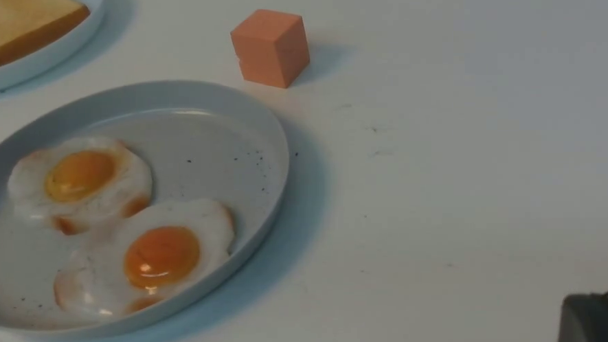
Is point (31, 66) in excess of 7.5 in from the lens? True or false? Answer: true
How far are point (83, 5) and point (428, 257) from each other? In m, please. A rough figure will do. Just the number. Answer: 0.36
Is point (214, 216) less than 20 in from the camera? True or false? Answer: true
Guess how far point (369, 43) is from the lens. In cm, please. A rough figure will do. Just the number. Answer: 45
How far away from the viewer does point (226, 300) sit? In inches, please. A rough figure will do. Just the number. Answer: 12
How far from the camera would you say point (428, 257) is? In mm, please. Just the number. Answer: 296
